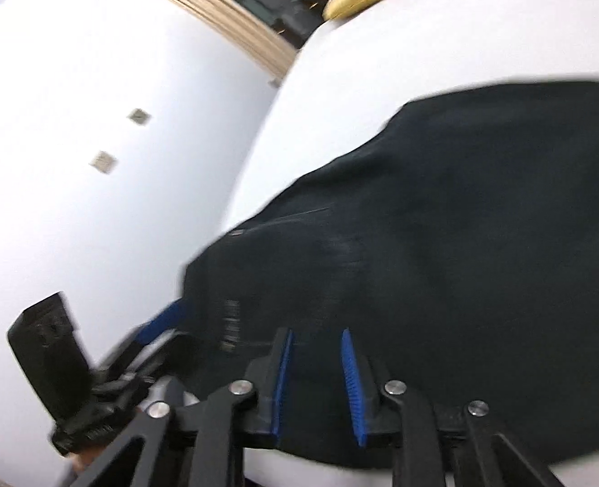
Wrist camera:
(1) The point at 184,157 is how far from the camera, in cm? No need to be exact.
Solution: 138 centimetres
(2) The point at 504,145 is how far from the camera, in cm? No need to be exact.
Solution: 15 centimetres
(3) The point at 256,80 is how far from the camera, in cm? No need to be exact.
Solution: 196 centimetres
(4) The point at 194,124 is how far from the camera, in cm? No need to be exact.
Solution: 146 centimetres
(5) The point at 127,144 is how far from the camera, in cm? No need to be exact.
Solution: 116 centimetres
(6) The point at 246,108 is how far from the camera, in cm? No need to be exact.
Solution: 180 centimetres
